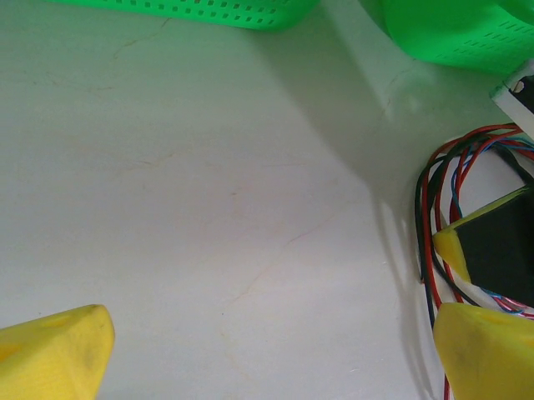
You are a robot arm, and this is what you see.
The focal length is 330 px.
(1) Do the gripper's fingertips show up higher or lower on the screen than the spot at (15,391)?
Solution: Higher.
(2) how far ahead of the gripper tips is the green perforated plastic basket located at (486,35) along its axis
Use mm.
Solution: 170 mm.
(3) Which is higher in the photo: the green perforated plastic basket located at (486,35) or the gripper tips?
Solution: The green perforated plastic basket located at (486,35).
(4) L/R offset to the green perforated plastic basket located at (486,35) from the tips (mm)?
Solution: 141 mm to the right.
